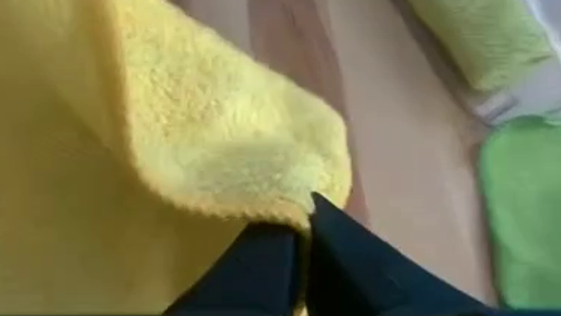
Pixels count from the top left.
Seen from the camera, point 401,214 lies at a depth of 8.0 in.
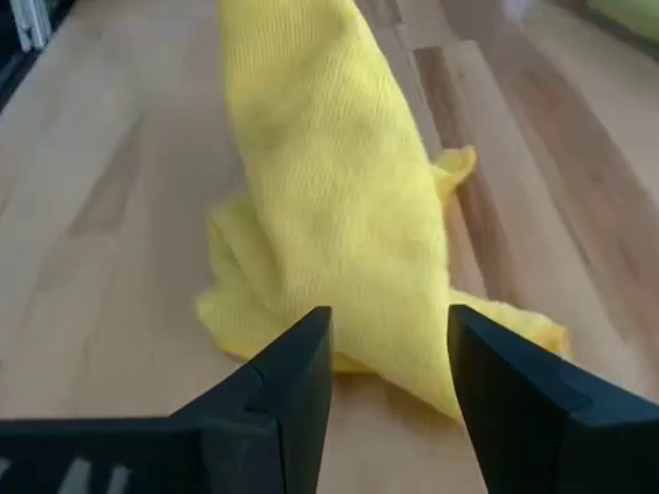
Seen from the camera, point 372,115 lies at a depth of 6.5 in.
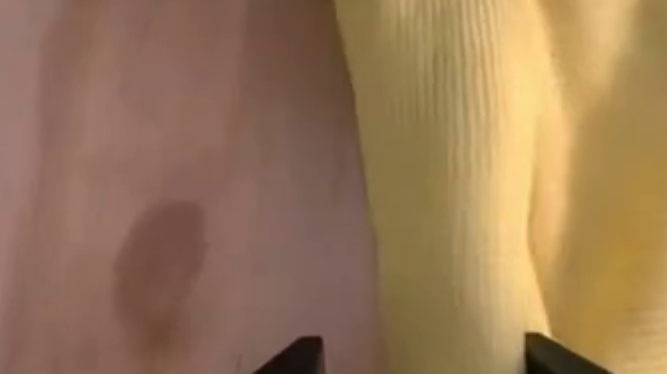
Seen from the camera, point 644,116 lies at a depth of 5.0 in.
